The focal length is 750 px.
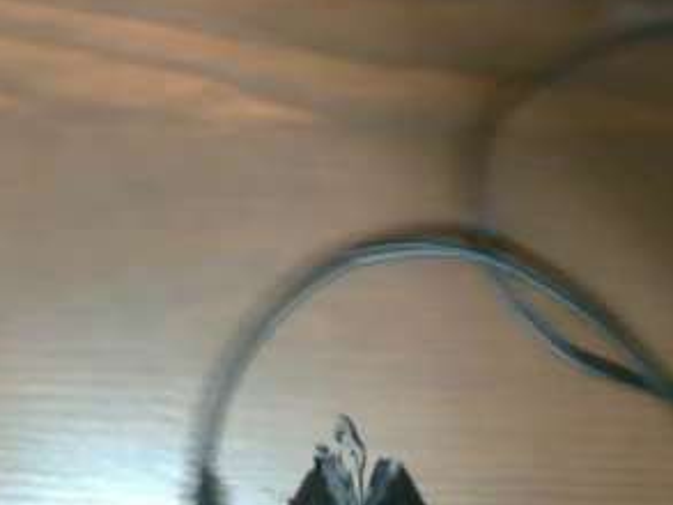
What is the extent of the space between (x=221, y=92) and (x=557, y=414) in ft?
0.530

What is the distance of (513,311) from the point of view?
25.9cm

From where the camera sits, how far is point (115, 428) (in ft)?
0.829

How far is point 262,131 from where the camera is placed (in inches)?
10.20

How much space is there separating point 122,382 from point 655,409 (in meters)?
0.186

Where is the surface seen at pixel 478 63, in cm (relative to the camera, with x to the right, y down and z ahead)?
(5.0, -6.6, 26.3)

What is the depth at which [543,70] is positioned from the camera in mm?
264

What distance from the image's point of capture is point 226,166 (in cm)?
25.8

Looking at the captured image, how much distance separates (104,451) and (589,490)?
6.62 inches

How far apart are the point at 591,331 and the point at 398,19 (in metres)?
0.129

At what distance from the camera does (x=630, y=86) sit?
26.5 cm

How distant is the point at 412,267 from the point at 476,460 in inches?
2.78

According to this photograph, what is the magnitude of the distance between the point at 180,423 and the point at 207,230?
0.219 feet

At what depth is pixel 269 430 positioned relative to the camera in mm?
254

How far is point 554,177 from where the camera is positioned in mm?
262

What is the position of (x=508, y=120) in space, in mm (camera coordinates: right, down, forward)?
(61, -46, 262)

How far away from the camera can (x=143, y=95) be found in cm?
25.8

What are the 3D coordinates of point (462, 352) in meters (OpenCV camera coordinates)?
(0.044, 0.035, 0.258)
